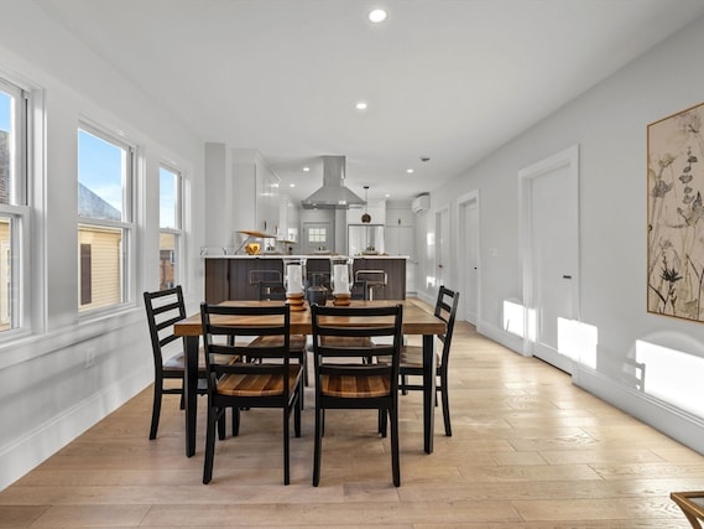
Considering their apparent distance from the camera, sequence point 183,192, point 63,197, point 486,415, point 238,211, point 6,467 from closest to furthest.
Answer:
point 6,467 < point 63,197 < point 486,415 < point 183,192 < point 238,211

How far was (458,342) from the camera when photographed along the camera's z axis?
524 centimetres

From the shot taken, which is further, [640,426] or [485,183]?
[485,183]

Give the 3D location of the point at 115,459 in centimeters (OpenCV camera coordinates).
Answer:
(-132, 109, 220)

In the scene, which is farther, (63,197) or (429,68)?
(429,68)

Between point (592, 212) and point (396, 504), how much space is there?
284cm

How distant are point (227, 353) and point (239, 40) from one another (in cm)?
199

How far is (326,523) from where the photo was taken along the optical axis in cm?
170

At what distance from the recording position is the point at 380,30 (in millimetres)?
2472

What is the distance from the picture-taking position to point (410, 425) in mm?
2665

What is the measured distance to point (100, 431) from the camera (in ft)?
8.31

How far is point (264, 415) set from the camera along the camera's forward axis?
2825 mm

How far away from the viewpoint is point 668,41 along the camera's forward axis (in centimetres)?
262

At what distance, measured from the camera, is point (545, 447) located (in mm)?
2414

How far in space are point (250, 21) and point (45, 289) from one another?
1.96 meters

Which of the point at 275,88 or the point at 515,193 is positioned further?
the point at 515,193

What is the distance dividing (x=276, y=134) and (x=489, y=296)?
3.57m

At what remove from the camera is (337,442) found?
7.95 feet

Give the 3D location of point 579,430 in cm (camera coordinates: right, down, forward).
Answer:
(149, 108, 267)

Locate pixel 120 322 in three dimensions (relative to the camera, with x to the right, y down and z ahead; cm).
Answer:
(-177, 44, 301)

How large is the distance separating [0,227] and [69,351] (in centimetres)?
84

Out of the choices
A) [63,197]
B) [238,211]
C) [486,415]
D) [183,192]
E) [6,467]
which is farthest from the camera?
[238,211]

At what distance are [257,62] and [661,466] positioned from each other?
3536 mm
